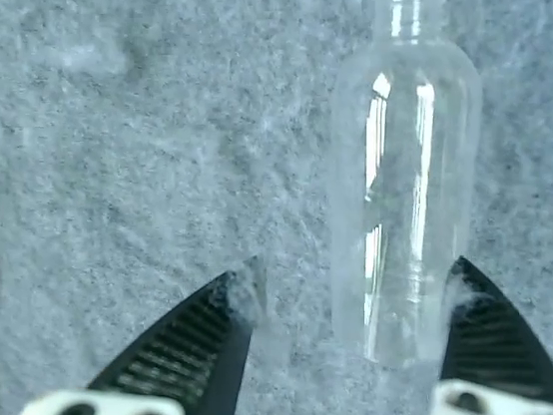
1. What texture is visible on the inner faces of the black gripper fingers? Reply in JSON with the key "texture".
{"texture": "ridged"}
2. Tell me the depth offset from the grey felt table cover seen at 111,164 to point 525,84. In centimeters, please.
-3.6 centimetres
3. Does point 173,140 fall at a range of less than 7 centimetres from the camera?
No
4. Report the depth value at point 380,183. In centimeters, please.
16.0 centimetres
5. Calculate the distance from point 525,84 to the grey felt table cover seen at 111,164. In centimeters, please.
14.8 centimetres
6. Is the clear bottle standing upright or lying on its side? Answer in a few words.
lying on its side
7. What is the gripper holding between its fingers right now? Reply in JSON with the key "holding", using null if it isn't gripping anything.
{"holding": null}
